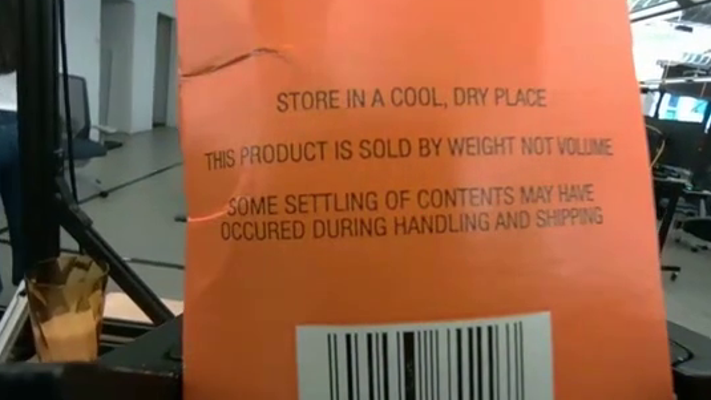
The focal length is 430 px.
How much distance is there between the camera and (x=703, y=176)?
4608 mm

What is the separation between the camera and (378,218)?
53mm

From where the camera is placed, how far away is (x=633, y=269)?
5.5 centimetres

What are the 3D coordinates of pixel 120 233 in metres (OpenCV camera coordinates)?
(-1.719, 0.242, 3.164)

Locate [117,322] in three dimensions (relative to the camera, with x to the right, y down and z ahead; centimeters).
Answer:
(-38.6, 19.9, 70.1)

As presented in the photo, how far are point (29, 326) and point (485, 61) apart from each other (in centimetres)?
74.7

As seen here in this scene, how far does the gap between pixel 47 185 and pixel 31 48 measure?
0.17 m

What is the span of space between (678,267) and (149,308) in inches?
203.32

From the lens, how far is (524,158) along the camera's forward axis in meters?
0.06

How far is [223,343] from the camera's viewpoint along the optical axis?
5.3 centimetres

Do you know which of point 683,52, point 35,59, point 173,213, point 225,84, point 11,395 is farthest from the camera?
point 683,52

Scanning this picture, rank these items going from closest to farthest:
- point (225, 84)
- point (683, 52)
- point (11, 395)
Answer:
point (11, 395), point (225, 84), point (683, 52)

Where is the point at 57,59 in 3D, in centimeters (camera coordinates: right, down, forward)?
(-37.6, -17.8, 54.7)

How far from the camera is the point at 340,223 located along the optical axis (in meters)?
0.05

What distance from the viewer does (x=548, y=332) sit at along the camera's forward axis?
5.2cm

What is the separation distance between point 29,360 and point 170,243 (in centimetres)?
269.3

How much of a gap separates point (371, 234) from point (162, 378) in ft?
0.10

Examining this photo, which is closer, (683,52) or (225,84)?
(225,84)

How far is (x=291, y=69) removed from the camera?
0.175 ft

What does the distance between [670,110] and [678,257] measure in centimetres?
162.2

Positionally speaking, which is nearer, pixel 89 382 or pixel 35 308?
pixel 89 382

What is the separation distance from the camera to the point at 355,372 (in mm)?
52

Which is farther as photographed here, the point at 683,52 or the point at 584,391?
the point at 683,52
